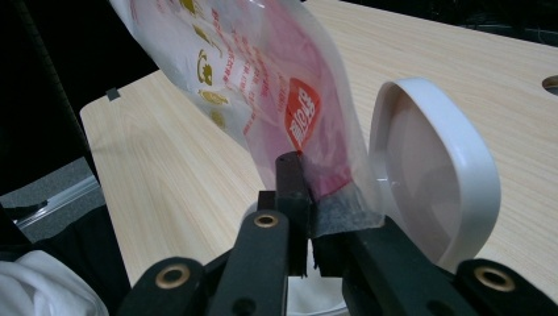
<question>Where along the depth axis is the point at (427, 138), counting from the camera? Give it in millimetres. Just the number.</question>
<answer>107</answer>
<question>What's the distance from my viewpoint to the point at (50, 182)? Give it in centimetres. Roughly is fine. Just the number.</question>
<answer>135</answer>
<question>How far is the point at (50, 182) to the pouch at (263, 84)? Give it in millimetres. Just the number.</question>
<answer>1636</answer>
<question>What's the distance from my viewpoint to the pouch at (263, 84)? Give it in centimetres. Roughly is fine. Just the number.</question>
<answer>13</answer>
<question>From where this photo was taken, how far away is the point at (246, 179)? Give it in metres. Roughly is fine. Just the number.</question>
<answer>0.33</answer>
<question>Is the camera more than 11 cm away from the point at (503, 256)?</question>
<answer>yep</answer>
